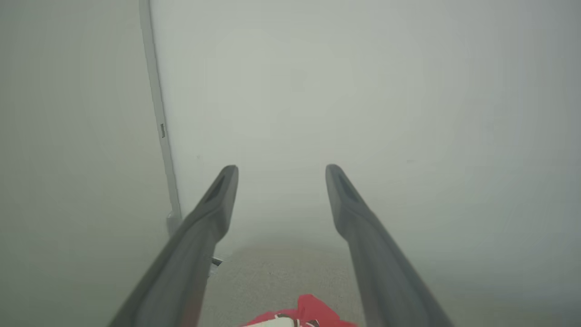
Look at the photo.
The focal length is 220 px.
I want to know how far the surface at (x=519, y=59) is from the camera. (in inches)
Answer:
12.8 inches
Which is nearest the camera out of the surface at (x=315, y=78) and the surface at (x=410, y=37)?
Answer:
The surface at (x=410, y=37)
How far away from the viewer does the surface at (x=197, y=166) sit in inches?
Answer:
25.7 inches
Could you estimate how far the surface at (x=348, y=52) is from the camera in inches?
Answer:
16.2 inches
